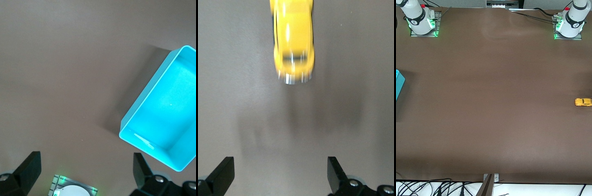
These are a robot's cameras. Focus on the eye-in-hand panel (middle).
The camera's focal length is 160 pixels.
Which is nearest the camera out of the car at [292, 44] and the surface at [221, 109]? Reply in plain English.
Going with the car at [292, 44].
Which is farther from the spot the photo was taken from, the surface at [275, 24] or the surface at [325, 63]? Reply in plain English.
the surface at [325, 63]
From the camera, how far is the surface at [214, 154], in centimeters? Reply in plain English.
The depth is 20.7 cm.
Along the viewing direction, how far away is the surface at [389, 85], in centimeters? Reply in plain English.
Looks like 20.9 cm.
